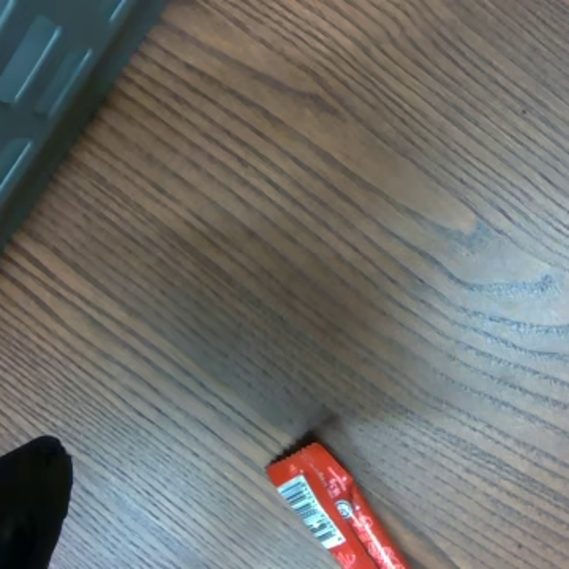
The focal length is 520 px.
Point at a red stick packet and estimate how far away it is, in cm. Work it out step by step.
Position in the image: (313, 482)
Opposite edges: (314, 535), (362, 496)
Apparent span = sqrt((362 - 314)^2 + (535 - 496)^2) = 62 px
Real span: about 2.6 cm
Distance = focal length * real span / apparent span = 520 * 2.6 / 62 = 21.8 cm
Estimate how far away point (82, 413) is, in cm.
23.0
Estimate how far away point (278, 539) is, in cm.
23.2
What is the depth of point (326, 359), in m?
0.224
